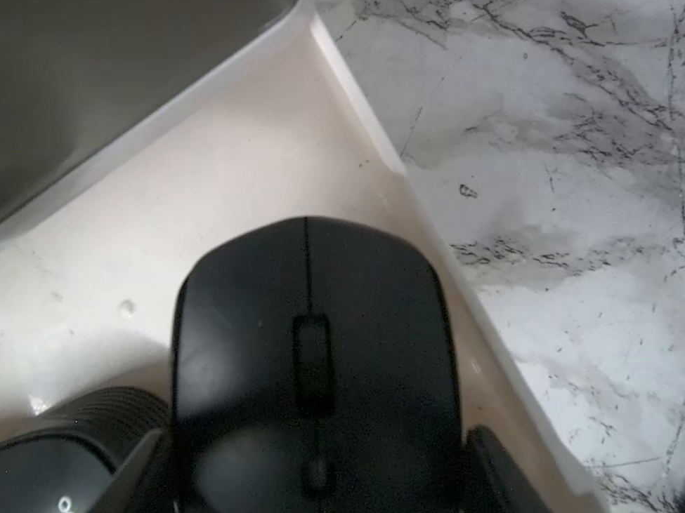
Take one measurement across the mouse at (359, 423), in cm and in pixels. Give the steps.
Actual size ≈ 5.2 cm
Edges: (172, 427), (460, 422)
Apparent size = √((460 − 172)² + (427 − 422)²) = 288 px
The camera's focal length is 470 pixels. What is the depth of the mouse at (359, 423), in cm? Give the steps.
Depth = focal length × actual size / apparent size = 470 × 5.2 / 288 = 8.5 cm
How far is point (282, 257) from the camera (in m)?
0.089
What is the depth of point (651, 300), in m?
0.212
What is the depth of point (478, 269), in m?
0.223
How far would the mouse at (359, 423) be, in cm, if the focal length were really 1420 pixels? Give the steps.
Depth = focal length × actual size / apparent size = 1420 × 5.2 / 288 = 25.6 cm
